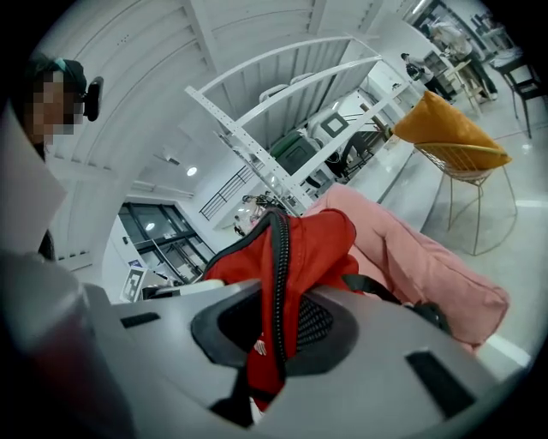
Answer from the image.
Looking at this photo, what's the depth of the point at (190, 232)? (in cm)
Its depth is about 509.6 cm.

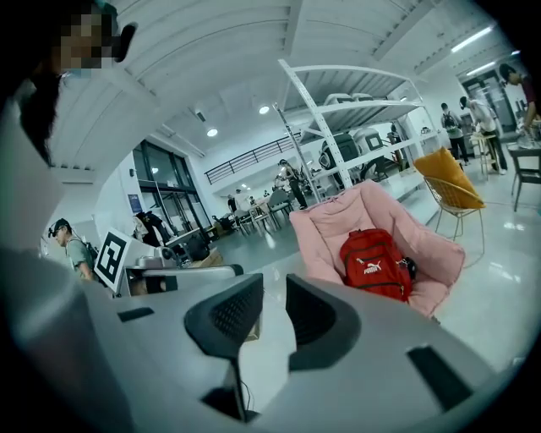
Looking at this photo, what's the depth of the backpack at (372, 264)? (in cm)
Its depth is about 46.1 cm.

